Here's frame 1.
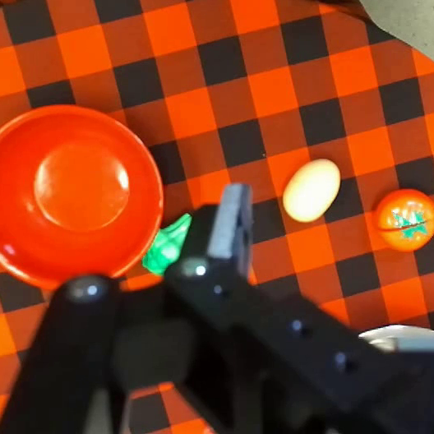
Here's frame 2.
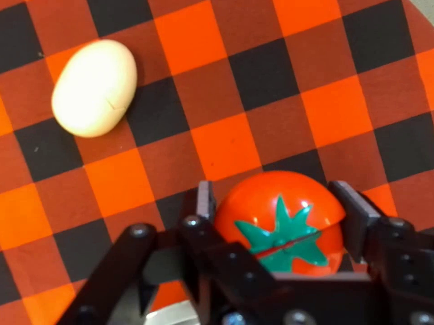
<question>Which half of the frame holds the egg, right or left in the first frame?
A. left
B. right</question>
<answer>B</answer>
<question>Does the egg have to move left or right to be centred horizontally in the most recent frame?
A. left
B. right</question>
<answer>B</answer>
